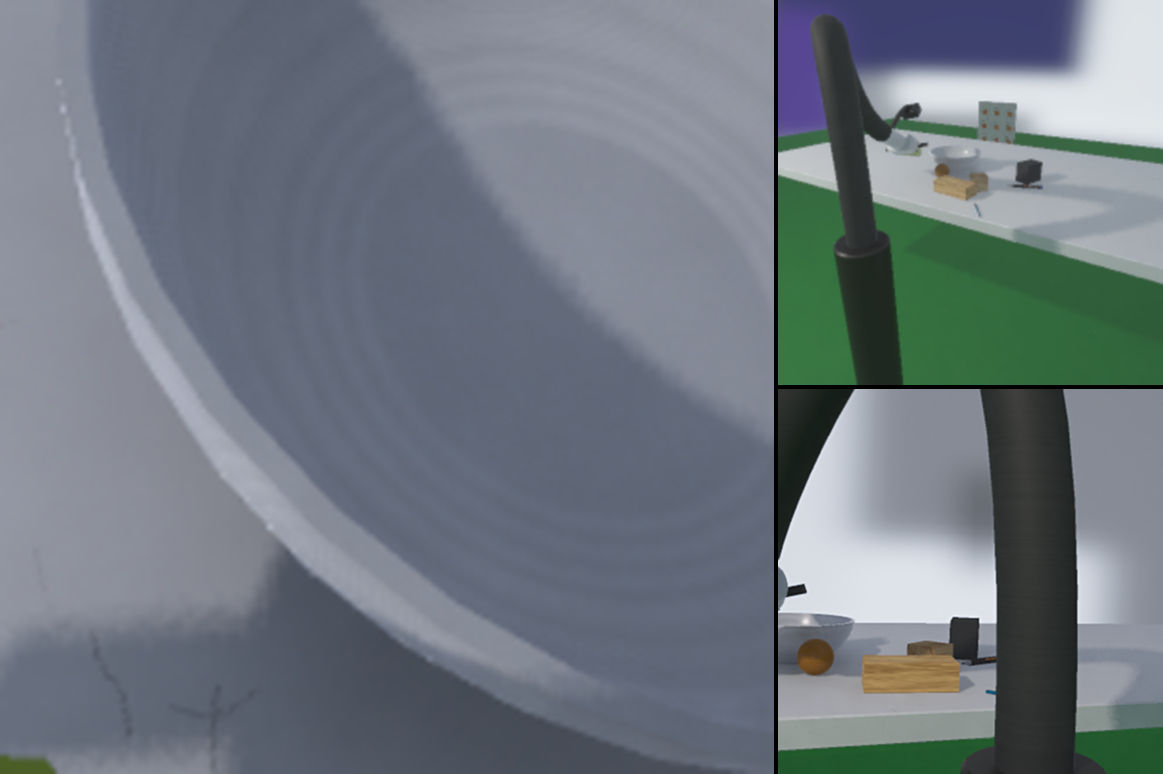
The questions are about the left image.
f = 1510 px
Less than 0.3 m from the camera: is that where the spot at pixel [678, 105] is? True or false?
true

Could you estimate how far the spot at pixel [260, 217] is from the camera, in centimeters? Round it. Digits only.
20

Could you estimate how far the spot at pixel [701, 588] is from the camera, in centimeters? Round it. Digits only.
20

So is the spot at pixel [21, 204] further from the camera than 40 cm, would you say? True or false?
false

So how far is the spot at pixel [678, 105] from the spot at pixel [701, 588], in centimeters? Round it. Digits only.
8

